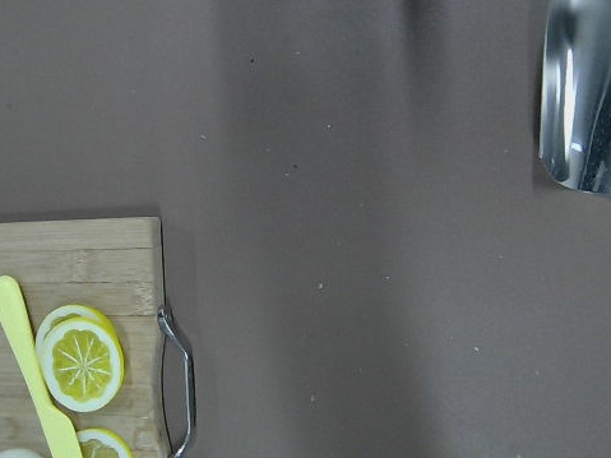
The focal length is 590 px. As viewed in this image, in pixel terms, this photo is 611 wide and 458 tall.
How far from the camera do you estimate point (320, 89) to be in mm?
379

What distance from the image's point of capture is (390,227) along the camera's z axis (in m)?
0.37

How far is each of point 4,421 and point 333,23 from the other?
35.4cm

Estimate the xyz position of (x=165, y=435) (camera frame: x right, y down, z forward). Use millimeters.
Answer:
(-95, 140, 401)

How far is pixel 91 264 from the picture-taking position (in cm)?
39.5

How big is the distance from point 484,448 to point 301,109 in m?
0.24

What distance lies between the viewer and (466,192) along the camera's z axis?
0.36m

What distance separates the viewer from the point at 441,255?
14.52 inches

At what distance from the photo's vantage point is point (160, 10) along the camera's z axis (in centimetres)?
39.7

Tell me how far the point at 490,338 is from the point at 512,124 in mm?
131

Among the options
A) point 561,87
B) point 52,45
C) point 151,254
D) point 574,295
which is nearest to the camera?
point 561,87

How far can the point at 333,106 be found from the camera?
37.8 centimetres

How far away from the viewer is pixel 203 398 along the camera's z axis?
1.317 feet

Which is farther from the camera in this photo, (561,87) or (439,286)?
(439,286)

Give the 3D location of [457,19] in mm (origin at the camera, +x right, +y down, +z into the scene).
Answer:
(93, -129, 361)

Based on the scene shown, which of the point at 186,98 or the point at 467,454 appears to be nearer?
the point at 467,454

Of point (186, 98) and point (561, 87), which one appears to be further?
point (186, 98)

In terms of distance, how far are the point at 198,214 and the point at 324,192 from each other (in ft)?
0.29

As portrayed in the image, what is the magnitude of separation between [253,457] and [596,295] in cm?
23.9

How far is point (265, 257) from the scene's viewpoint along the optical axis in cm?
39.0

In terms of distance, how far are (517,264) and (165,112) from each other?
0.25 meters

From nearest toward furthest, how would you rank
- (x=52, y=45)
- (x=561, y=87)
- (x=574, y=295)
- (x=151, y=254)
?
(x=561, y=87) < (x=574, y=295) < (x=151, y=254) < (x=52, y=45)

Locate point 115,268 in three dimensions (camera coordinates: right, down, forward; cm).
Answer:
(-12.7, 2.6, 39.2)
